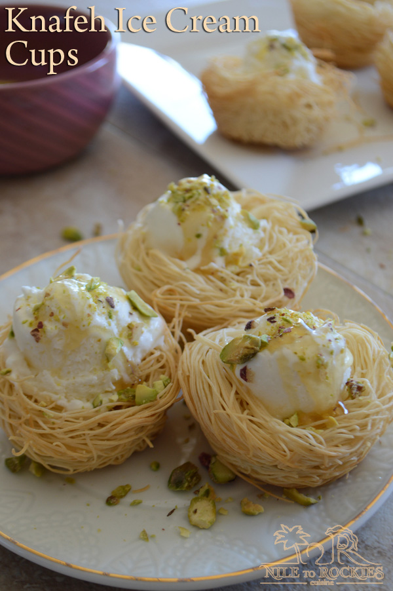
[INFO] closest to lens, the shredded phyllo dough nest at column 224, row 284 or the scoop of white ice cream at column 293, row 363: The scoop of white ice cream
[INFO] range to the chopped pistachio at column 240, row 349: 287 mm
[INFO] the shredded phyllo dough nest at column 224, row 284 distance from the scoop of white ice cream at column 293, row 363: 76 mm
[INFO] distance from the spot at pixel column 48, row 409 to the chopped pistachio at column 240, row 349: 69 mm
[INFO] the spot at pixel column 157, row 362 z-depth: 317 mm
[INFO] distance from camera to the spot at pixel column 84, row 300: 297 mm
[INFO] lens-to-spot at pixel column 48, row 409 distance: 295 mm
